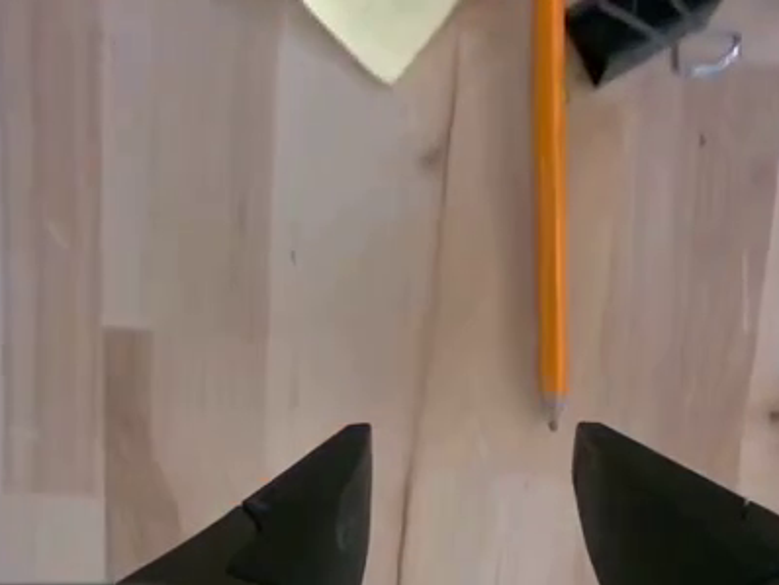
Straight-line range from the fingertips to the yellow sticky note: 11 cm.
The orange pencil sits 7 cm from the gripper's fingertips.
